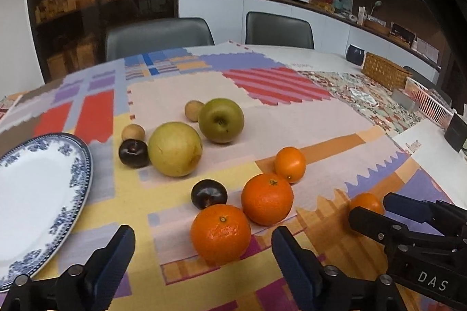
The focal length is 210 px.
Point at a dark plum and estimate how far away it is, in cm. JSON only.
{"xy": [209, 193], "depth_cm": 15.4}
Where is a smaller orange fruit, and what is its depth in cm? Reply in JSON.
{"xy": [290, 164], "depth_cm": 17.4}
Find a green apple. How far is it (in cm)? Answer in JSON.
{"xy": [221, 120], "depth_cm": 20.4}
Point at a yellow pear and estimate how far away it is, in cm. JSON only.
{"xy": [175, 149], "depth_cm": 16.8}
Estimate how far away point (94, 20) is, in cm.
85.9
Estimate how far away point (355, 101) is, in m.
0.348
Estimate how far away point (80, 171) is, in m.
0.185
